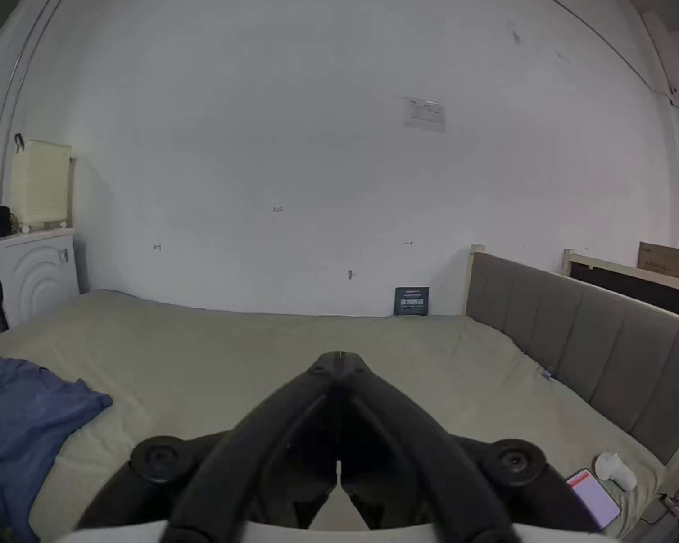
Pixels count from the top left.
| range to point (x=371, y=180) | 1.086m |
| range to the olive bed at (x=239, y=345) | 0.817m |
| point (x=443, y=30) vs point (x=186, y=401) nearer | Point (x=186, y=401) |
| point (x=554, y=264) vs point (x=359, y=190) farther | Point (x=554, y=264) |
| measured depth of point (x=442, y=194) | 1.120m |
